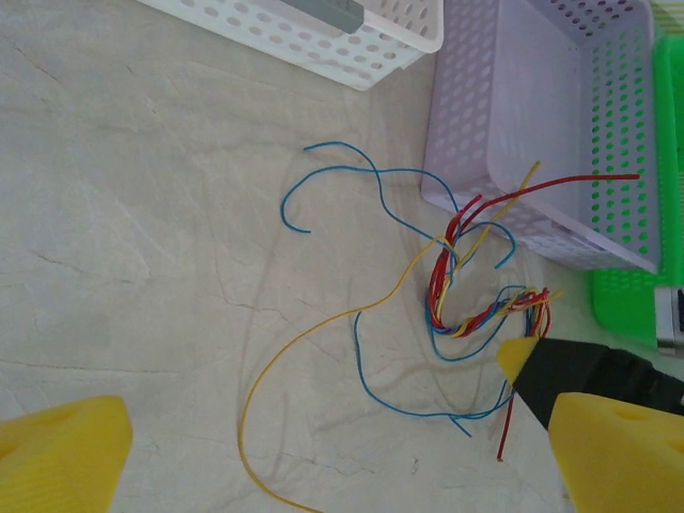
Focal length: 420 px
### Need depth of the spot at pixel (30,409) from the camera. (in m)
~0.205 m

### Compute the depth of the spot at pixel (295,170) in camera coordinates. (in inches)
~11.9 in

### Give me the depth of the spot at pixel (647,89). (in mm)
~456 mm

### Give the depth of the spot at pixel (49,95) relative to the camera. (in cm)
~23.0 cm

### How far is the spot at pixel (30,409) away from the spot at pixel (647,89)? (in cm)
~61.2 cm

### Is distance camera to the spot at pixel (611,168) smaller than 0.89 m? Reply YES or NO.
YES

